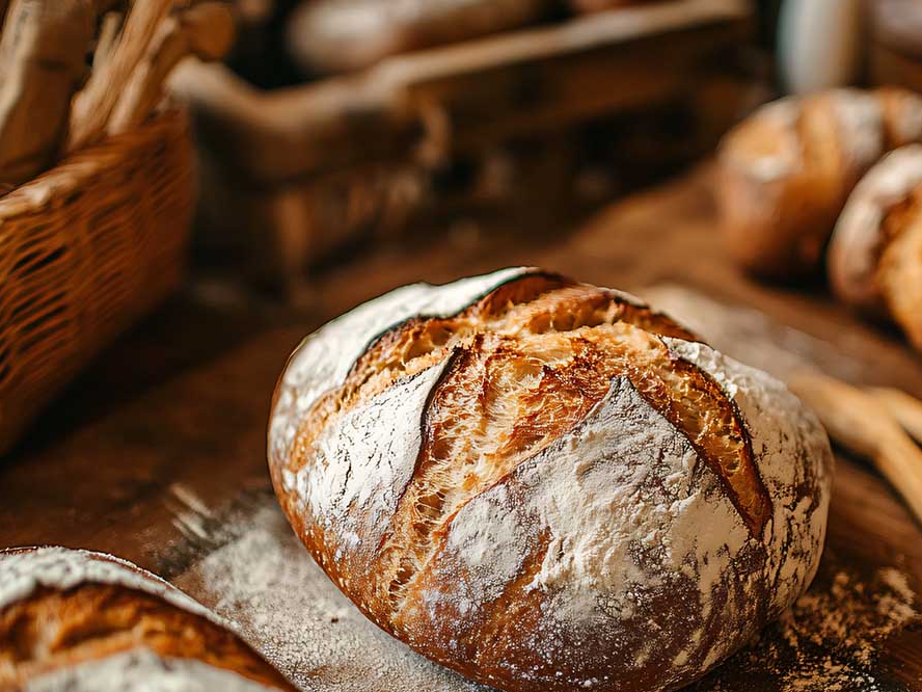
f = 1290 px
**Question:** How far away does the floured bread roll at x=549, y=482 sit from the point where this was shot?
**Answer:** 42.6 cm

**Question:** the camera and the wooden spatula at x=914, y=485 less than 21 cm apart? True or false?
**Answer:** false

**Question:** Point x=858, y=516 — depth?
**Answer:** 52.6 cm

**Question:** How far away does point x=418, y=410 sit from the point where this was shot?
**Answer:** 44.7 cm

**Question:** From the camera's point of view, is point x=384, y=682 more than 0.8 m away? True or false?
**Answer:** false

